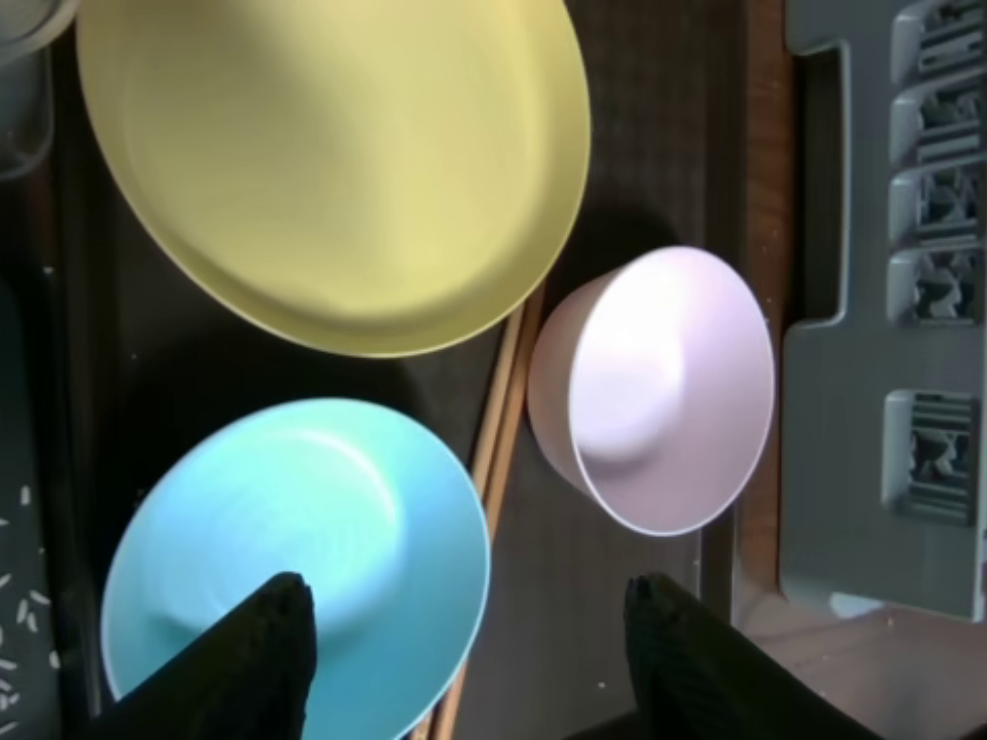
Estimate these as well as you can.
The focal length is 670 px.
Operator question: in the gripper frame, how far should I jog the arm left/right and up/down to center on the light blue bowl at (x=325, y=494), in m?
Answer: 0.052 to the left and 0.078 down
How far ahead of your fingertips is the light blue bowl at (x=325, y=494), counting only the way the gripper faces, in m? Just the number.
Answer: 0.132
